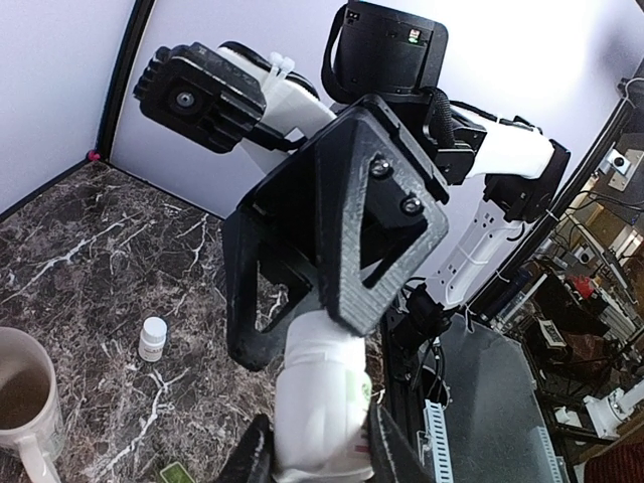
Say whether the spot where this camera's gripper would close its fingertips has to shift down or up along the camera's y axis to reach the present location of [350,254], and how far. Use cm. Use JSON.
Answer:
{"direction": "up", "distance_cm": 5.1}

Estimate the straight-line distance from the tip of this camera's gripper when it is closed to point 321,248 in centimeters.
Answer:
5.5

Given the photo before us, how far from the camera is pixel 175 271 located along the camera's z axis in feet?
1.750

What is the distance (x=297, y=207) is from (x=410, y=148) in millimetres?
61

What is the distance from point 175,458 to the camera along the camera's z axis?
0.312m

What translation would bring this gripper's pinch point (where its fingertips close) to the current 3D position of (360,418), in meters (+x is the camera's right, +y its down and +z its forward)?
(0.010, -0.008, -0.010)

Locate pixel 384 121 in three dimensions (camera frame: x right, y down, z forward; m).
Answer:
(0.031, -0.052, 0.140)

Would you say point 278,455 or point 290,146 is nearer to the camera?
point 278,455

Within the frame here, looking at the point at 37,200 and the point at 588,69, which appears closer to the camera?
the point at 37,200

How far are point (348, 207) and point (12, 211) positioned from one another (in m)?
0.612

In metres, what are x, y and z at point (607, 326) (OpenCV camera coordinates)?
(3.220, 0.912, 2.753)

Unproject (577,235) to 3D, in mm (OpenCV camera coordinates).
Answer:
(705, -20, 738)

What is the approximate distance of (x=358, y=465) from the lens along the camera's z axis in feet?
0.242

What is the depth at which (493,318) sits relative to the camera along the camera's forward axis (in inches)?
34.78

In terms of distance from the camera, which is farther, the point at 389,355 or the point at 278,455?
the point at 389,355

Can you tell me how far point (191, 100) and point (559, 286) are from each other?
12.416ft

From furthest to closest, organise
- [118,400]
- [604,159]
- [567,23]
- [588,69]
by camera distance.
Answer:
1. [604,159]
2. [588,69]
3. [567,23]
4. [118,400]

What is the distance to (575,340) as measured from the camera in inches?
105.47

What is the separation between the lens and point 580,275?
10.336 feet

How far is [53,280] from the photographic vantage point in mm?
395

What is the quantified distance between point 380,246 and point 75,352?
15.63 inches

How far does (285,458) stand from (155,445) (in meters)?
0.339

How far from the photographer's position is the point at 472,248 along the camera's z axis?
0.488 meters

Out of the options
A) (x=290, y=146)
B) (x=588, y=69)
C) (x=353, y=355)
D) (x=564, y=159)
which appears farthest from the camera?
(x=588, y=69)

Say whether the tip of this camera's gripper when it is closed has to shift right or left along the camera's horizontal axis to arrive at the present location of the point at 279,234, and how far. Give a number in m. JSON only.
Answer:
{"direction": "left", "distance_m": 0.020}

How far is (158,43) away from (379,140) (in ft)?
2.285

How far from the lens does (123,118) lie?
0.665 m
